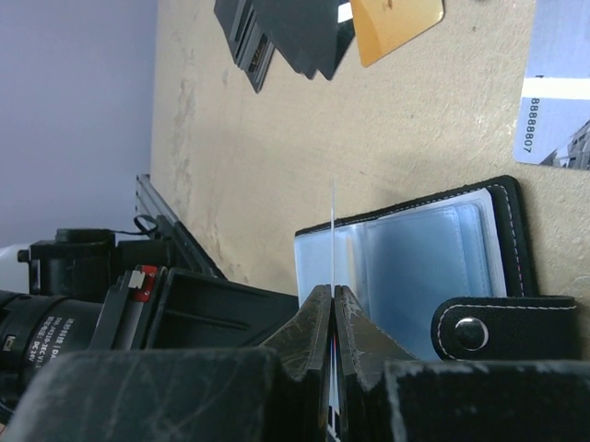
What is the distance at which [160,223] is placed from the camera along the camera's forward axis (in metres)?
0.587

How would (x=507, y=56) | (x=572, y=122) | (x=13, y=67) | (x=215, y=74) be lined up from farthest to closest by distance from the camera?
(x=13, y=67)
(x=215, y=74)
(x=507, y=56)
(x=572, y=122)

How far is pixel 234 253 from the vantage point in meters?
0.367

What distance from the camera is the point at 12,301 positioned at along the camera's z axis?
0.761 ft

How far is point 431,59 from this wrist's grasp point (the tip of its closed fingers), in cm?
10.7

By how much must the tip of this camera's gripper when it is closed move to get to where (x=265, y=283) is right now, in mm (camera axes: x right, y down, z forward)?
(-36, 19, 163)

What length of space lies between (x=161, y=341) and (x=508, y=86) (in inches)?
8.01

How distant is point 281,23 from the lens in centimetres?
25.5

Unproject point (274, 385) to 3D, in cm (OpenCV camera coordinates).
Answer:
(-0.2, 1.4, 3.4)

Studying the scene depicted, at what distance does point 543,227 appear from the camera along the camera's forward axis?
12.2 cm

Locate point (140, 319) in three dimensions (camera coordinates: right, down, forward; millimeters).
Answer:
(-80, 52, 217)

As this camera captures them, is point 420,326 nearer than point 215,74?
Yes

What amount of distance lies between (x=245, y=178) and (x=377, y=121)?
170mm

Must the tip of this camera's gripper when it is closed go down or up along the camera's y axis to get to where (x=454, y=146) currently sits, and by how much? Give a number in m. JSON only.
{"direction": "up", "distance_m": 0.058}

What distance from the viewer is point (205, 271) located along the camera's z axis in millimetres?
432

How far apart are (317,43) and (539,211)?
0.162m

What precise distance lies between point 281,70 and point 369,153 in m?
0.118

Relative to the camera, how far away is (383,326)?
182 millimetres

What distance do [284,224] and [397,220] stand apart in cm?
12.2

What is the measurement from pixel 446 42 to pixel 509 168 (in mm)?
60

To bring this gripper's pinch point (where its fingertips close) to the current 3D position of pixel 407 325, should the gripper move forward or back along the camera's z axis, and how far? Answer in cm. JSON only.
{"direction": "forward", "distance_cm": 2.1}

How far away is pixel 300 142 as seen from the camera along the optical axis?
0.859ft

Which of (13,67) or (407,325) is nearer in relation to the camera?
(407,325)

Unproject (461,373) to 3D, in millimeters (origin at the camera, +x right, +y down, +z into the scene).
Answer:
(14, 12, 31)

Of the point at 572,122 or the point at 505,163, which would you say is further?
the point at 505,163

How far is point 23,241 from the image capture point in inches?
27.89

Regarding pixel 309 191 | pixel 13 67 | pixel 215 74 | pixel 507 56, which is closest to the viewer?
pixel 507 56
